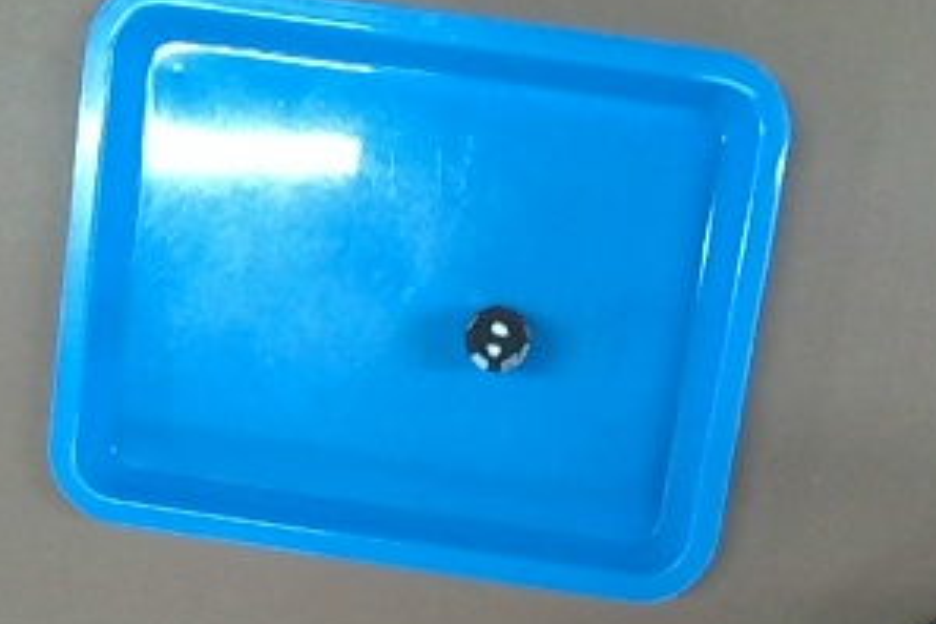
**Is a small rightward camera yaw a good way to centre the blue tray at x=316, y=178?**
No

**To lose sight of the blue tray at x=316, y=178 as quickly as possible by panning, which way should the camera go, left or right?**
Right

